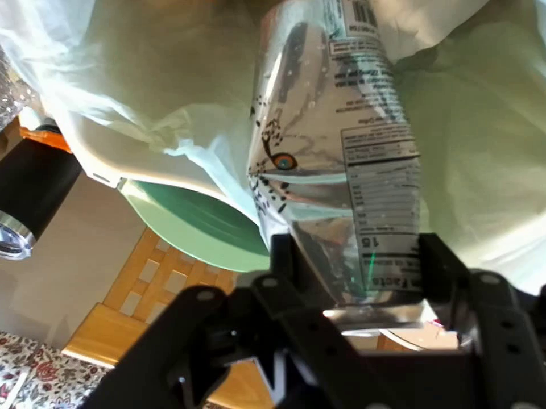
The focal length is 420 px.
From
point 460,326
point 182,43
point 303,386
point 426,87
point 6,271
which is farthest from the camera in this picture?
point 6,271

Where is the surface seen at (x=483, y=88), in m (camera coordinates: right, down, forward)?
(0.133, -0.074, 0.262)

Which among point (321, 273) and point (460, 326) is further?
point (321, 273)

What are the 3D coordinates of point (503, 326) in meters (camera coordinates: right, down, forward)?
(0.052, 0.028, 0.094)

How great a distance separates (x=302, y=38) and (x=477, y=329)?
0.435ft

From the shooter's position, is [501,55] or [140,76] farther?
[501,55]

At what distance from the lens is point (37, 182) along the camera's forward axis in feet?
1.648

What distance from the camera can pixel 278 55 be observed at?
0.179 m

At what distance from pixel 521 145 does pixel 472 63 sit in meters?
0.089

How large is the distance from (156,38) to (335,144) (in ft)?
0.423

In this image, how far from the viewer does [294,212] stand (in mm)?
163

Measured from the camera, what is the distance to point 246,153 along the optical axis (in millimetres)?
223

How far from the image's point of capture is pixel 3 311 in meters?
1.243

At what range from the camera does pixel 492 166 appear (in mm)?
228

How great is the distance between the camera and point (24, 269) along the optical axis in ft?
4.314

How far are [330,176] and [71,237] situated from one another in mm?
1425

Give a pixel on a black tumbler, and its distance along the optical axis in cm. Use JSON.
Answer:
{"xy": [18, 195], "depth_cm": 48.1}

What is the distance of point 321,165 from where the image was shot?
6.44 inches
